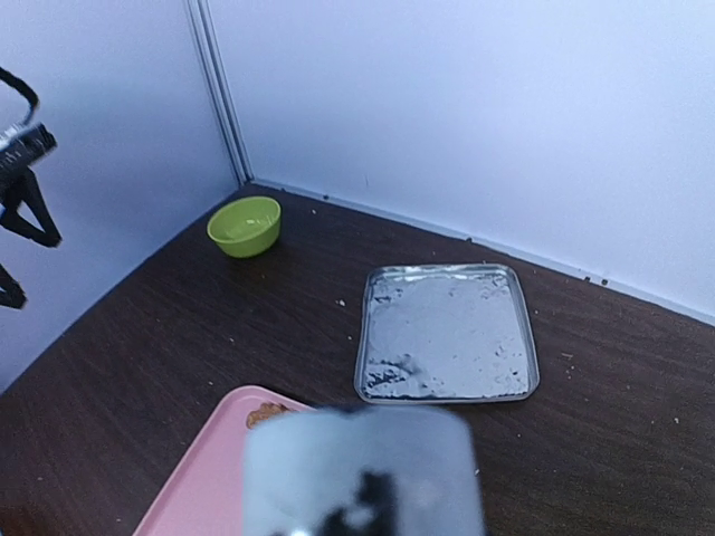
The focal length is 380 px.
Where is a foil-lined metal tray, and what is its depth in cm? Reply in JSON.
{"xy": [448, 340], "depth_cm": 39.9}
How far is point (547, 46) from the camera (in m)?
0.327
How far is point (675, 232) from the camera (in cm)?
35.1
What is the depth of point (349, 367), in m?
0.390
